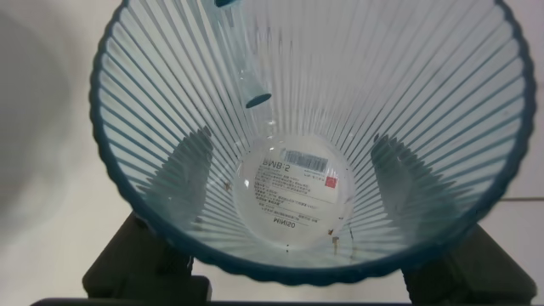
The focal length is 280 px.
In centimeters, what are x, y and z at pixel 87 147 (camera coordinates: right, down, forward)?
(-14.2, -0.7, 21.4)

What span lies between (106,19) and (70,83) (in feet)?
0.22

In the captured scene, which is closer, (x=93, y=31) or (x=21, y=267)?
(x=21, y=267)

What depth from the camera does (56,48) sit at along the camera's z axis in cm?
20.8

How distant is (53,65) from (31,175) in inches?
3.29

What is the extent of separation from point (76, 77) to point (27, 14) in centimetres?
5.0

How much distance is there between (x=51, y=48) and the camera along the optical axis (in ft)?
0.67

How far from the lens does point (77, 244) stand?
0.659 ft

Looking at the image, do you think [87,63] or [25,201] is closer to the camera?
[25,201]

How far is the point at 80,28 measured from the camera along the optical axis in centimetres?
22.0

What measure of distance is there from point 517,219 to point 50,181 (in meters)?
0.49

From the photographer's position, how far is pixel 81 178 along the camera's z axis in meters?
0.21

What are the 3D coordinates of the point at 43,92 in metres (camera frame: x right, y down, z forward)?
(-0.165, -0.047, 0.199)

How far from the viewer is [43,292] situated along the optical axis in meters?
0.18

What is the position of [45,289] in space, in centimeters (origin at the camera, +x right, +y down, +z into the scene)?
(-15.2, 9.0, 18.5)

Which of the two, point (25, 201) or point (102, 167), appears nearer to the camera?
point (25, 201)

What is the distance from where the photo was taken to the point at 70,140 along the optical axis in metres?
0.21

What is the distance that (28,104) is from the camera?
0.629 ft

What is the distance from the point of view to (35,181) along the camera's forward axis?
189mm

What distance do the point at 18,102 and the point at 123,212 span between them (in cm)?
10.6

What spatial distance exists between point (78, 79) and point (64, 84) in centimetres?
1.1
